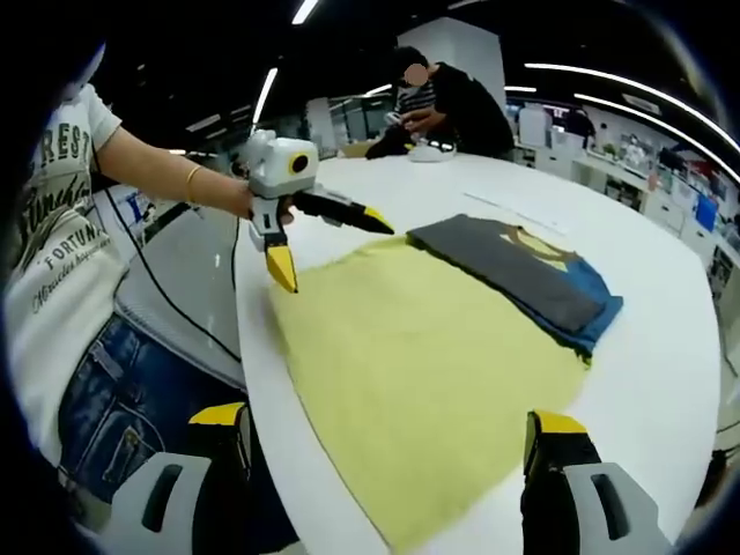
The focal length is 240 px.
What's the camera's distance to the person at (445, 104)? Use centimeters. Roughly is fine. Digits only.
93
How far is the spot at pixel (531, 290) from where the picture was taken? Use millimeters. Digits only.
270
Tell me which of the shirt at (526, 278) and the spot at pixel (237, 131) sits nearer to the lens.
shirt at (526, 278)
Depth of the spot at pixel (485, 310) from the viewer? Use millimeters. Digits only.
257
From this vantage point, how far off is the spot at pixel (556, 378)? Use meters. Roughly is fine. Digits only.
0.18
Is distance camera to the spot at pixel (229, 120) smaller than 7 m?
yes
